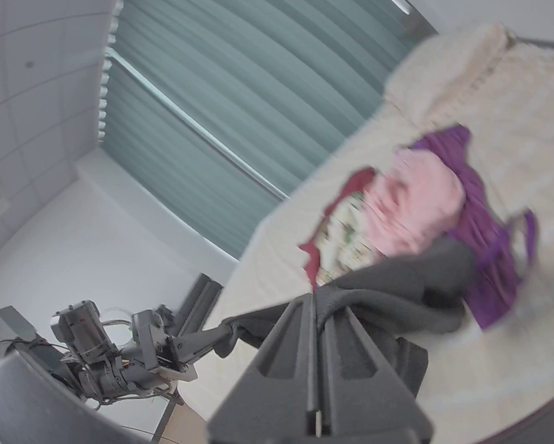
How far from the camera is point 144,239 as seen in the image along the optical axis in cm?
283.9

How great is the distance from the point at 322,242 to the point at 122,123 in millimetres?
2985

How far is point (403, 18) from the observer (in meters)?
0.809

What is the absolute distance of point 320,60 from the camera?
1201mm

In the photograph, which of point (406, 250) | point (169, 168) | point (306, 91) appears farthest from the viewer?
point (169, 168)

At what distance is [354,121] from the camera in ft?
4.681

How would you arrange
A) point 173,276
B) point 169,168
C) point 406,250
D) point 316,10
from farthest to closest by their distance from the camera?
point 173,276
point 169,168
point 316,10
point 406,250

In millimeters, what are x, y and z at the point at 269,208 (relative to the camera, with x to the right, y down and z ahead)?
(-83, -149, 2345)

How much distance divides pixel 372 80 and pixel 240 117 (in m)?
1.115

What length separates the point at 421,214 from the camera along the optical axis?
32.6 cm

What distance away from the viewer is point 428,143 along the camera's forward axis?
1.337 ft

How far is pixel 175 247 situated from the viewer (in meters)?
2.903

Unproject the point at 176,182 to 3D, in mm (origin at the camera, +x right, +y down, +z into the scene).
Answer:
(-1273, -457, 2599)

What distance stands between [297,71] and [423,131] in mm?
1188

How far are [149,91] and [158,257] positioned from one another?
82.72 inches

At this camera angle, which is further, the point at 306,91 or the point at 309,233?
the point at 306,91

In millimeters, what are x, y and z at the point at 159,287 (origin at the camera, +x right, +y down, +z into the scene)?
(-1580, 909, 2753)

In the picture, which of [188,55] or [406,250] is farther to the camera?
[188,55]

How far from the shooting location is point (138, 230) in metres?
2.795

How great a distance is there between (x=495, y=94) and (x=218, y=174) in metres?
2.307

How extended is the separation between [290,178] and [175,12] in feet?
5.954

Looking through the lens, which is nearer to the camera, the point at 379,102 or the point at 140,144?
the point at 379,102

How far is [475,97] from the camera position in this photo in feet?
1.163
